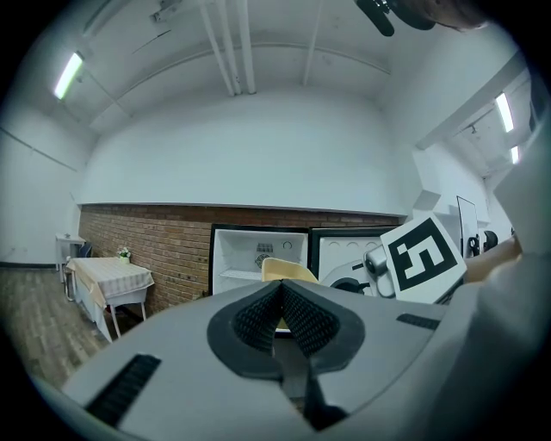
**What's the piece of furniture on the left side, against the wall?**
A table with a cloth over it

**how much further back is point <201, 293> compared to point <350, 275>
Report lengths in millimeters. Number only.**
795

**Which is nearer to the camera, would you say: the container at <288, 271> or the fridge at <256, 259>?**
container

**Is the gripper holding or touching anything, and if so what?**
It looks like a yellow object is at the gripper's fingertips, but I can't tell if it's actually gripped.

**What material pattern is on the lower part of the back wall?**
Brick

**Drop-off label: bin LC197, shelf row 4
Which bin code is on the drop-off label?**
LC197

